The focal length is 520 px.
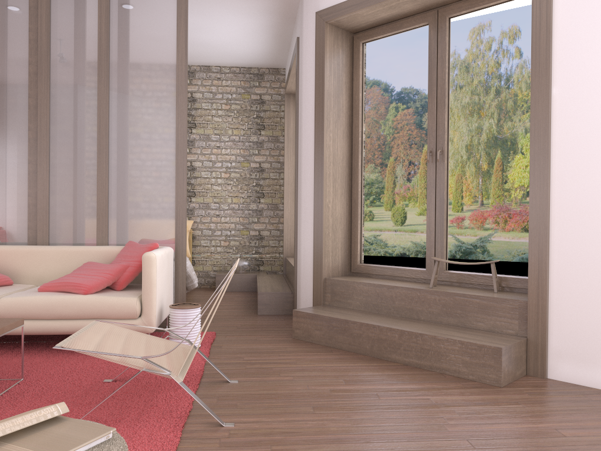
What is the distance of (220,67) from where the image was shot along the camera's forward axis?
761cm

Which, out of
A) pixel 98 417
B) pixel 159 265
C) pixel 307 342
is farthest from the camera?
pixel 307 342

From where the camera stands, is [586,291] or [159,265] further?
[159,265]

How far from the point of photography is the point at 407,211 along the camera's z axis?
14.7 feet

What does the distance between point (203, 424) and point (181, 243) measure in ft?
8.14

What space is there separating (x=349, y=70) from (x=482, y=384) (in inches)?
119

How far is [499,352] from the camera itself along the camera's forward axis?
3136 mm

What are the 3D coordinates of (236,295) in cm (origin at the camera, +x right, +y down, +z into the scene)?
(-84, 92, 684)

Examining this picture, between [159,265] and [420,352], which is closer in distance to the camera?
[420,352]

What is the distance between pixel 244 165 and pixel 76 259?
3573 millimetres

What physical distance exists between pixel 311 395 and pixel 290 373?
1.43 ft

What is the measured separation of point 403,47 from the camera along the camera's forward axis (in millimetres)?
4519

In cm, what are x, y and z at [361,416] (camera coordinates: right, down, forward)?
(31, 97, 265)

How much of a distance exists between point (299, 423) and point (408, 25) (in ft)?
11.3

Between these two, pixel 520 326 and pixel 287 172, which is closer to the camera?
pixel 520 326

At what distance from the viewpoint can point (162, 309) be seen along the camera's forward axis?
4064mm

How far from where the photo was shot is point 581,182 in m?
3.19

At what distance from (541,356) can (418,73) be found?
2.45 m

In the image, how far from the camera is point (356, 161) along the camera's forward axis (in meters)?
4.86

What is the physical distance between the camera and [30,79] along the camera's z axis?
4739mm

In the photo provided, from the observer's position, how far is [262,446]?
89.7 inches

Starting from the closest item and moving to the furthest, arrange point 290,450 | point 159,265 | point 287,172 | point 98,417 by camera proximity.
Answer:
point 290,450, point 98,417, point 159,265, point 287,172

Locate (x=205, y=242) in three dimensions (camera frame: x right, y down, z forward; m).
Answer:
(-1.39, 0.24, 7.61)
